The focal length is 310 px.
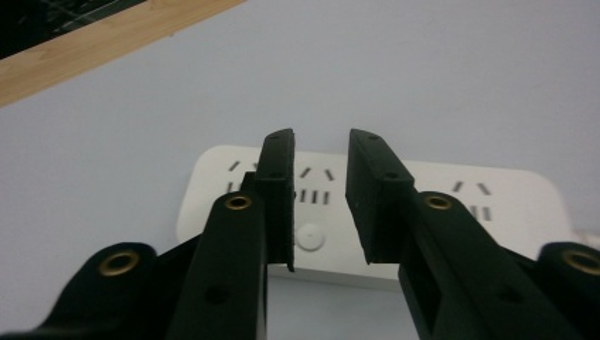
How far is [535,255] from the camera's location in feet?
0.487

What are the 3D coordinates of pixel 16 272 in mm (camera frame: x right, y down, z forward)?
(-177, 64, 190)

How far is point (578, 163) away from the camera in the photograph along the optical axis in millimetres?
203

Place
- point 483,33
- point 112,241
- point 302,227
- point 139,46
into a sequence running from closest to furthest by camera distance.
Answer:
point 302,227, point 112,241, point 483,33, point 139,46

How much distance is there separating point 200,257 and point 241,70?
0.748 feet

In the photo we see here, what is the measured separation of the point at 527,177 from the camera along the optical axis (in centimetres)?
16.8

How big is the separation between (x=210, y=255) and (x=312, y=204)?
0.110m

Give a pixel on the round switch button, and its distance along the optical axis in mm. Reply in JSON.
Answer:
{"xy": [309, 237], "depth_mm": 159}

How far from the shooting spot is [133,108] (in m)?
0.249

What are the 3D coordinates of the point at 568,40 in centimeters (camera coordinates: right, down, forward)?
(22.5, -10.9, 25.6)

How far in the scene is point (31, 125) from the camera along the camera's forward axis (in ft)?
0.813

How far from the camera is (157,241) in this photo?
0.194 metres

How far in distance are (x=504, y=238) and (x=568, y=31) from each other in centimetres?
22.5

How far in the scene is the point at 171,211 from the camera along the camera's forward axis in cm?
20.3

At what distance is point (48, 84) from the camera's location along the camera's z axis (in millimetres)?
280

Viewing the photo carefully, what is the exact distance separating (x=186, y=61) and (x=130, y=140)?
88mm

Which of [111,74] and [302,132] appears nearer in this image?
[302,132]
